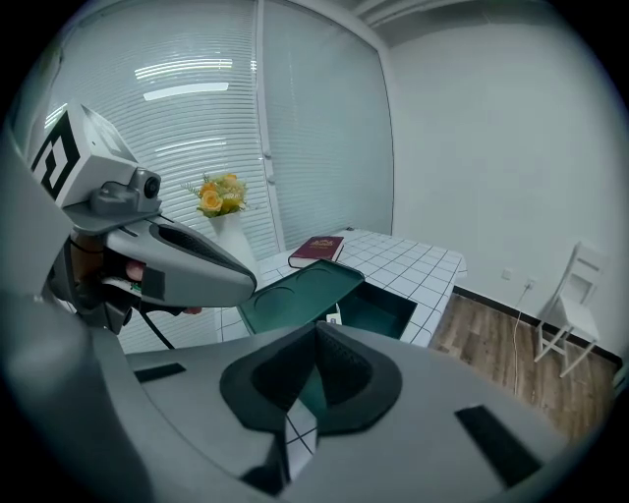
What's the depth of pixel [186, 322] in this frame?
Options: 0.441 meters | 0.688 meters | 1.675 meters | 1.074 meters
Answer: 0.441 meters
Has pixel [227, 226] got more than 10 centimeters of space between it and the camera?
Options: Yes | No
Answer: Yes
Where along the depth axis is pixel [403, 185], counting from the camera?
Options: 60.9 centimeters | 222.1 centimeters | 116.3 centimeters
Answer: 116.3 centimeters
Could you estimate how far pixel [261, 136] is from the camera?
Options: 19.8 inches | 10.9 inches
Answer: 19.8 inches
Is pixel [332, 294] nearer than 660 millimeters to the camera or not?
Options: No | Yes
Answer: Yes
